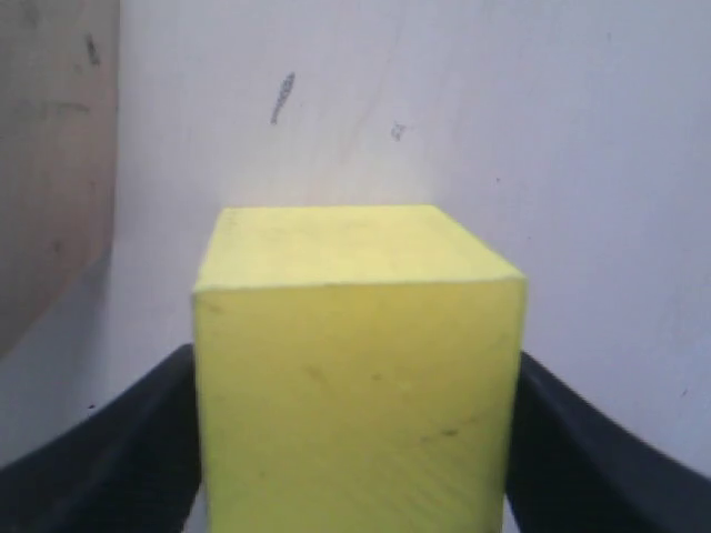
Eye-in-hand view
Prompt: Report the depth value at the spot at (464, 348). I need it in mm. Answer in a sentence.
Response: The camera sees the spot at (464, 348) at a depth of 97 mm.

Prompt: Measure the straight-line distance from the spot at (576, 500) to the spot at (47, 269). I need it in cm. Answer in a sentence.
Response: Measured point to point, the spot at (576, 500) and the spot at (47, 269) are 9.2 cm apart.

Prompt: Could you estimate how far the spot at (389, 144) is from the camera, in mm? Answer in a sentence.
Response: The distance between the lens and the spot at (389, 144) is 151 mm.

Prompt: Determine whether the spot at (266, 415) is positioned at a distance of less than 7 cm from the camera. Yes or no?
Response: no

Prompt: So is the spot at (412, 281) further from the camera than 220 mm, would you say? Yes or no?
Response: no

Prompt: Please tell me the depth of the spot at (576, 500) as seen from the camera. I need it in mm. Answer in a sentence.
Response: The spot at (576, 500) appears at a camera distance of 66 mm.

